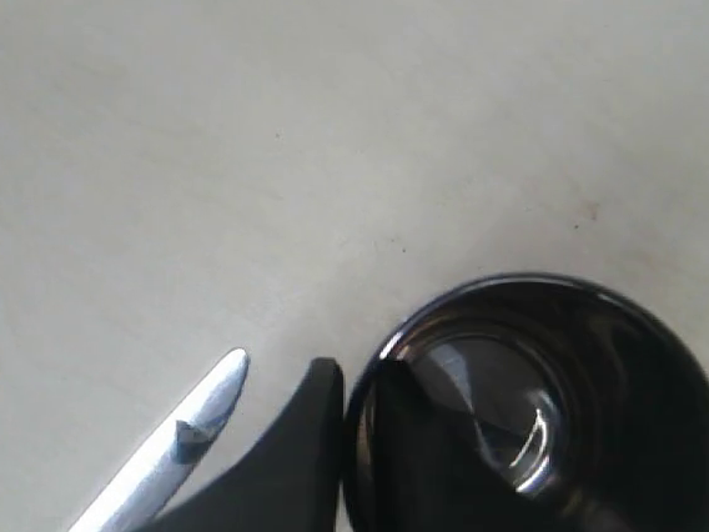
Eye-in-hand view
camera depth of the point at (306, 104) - 0.20 m
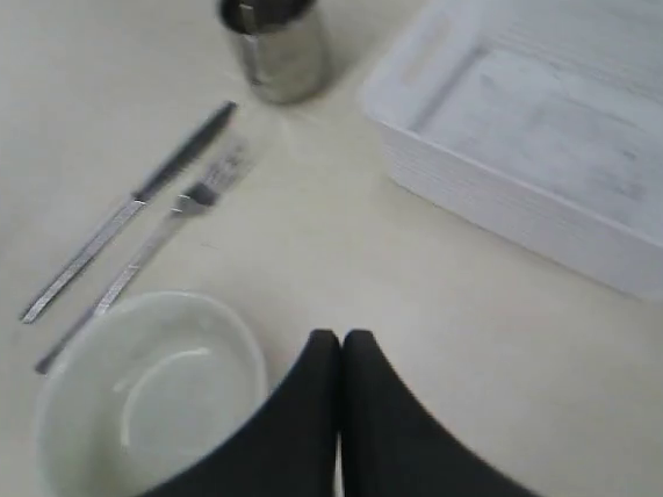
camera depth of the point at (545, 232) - 0.32 m
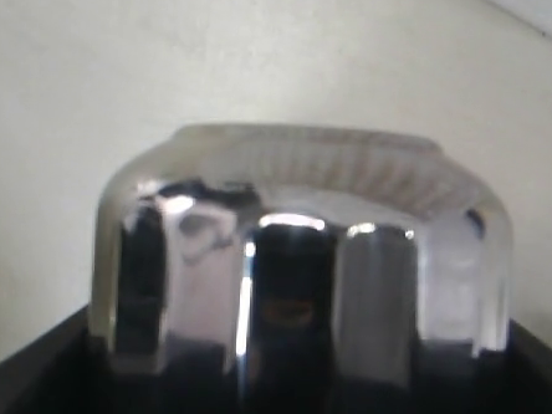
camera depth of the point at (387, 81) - 0.15 m
